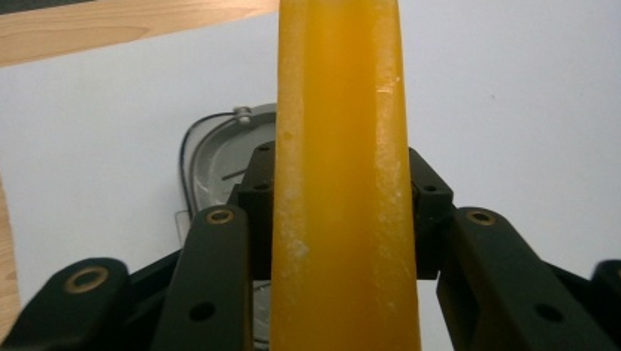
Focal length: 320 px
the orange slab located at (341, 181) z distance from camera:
0.074 m.
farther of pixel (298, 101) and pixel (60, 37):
Pixel (60, 37).
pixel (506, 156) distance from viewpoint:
0.255 m.
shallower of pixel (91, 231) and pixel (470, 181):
Pixel (91, 231).
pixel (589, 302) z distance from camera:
0.062 m.
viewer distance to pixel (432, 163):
0.243 m.
